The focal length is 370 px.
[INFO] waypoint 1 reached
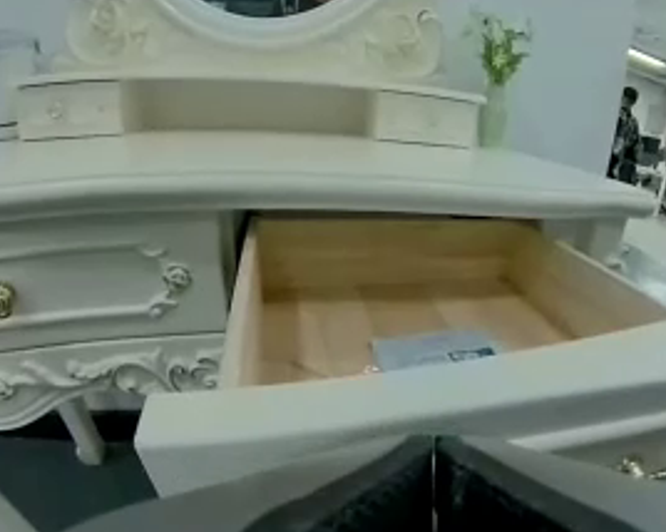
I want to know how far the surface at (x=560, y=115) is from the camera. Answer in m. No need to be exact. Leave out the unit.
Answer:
0.72
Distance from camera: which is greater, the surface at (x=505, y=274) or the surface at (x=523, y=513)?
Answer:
surface at (x=505, y=274)
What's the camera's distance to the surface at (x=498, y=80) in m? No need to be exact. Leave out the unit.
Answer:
0.60
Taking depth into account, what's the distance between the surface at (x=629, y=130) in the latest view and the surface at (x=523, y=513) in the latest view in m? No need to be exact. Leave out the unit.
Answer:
3.88
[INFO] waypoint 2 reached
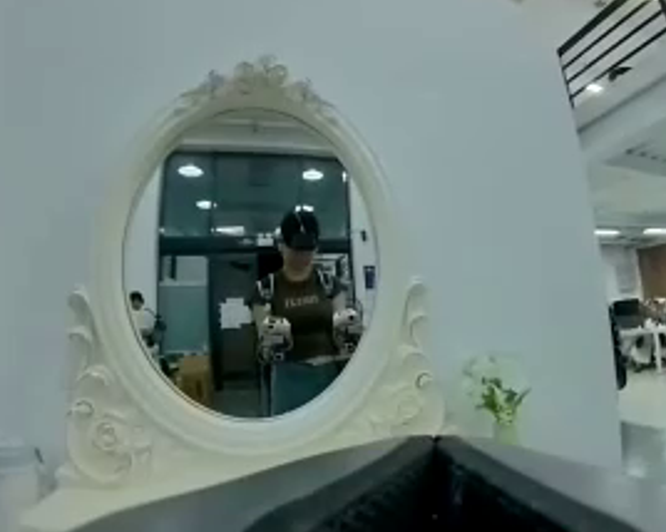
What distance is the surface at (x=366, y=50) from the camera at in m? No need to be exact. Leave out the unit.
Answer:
0.78
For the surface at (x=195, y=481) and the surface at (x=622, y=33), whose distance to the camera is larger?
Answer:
surface at (x=622, y=33)
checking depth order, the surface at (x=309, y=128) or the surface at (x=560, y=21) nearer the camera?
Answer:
surface at (x=309, y=128)
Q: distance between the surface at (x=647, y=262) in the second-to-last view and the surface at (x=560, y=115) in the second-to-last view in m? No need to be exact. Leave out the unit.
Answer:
2.42
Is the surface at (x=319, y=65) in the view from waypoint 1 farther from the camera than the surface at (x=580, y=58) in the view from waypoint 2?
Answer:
Nope
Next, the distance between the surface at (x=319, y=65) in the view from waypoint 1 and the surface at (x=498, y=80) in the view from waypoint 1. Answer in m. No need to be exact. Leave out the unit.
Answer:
0.33
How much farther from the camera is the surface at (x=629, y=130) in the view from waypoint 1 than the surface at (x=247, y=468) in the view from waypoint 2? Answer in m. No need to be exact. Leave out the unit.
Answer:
1.99
